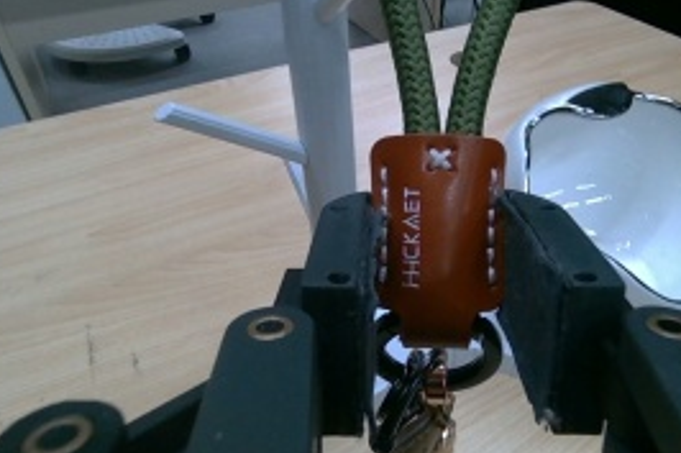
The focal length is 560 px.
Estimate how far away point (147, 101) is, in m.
0.517
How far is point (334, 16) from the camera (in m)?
0.171
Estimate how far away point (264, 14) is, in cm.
217.1
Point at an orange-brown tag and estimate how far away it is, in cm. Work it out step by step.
Location: (436, 172)
Endpoints: (437, 136), (437, 346)
Size in pixels = 346 - 136 = 210 px
Physical size ≈ 3.8 cm
Distance from the camera = focal length × physical size / size in pixels = 560 × 3.8 / 210 = 10.1 cm
